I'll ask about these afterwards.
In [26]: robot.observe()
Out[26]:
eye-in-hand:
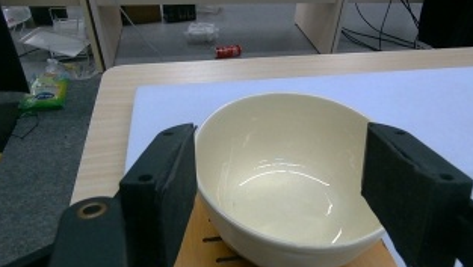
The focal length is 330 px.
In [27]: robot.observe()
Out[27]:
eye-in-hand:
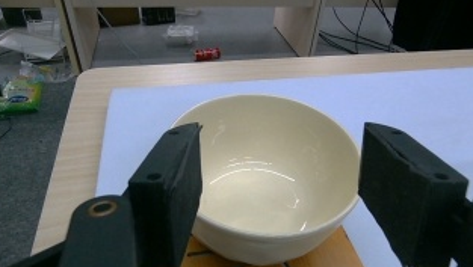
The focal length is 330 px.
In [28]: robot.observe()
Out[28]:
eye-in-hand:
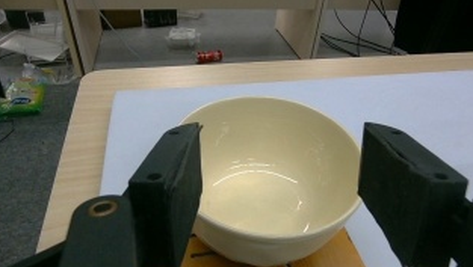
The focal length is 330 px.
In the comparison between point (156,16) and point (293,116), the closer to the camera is point (293,116).
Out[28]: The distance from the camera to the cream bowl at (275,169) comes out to 26 cm.
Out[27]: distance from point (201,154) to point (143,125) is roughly 10 cm
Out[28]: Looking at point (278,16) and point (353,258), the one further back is point (278,16).
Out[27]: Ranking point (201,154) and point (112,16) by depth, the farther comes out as point (112,16).
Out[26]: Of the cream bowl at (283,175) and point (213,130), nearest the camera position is point (213,130).
